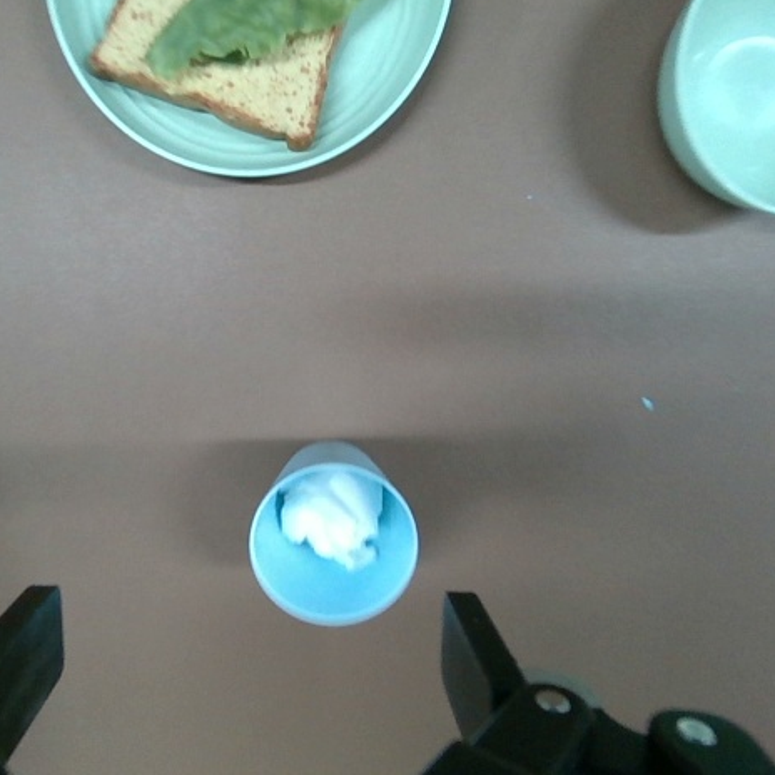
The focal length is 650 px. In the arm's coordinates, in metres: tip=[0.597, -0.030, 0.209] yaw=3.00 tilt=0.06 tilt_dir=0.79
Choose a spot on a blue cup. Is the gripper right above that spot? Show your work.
Blue cup: at (319, 592)
Spot straight below the gripper: (288, 441)
Gap right in the picture ≈ 0.016 m
Gap up in the picture ≈ -0.064 m
Picture right, in the arm's axes = (cos(yaw), sin(yaw)) = (cos(3.00), sin(3.00)) = (-0.990, 0.141)
Picture up, in the arm's axes = (-sin(yaw), cos(yaw)) = (-0.141, -0.990)
Move = gap right · picture right + gap up · picture up = 0.016 · (-0.990, 0.141) + (-0.064) · (-0.141, -0.990) = (-0.007, 0.066) m
Goal = tip + move = (0.597, -0.030) + (-0.007, 0.066) = (0.590, 0.036) m
Length of the move = √((-0.007)² + 0.066²) = 0.066 m
Lined up (within 0.02 m)? 0.066 ≥ 0.02, so no
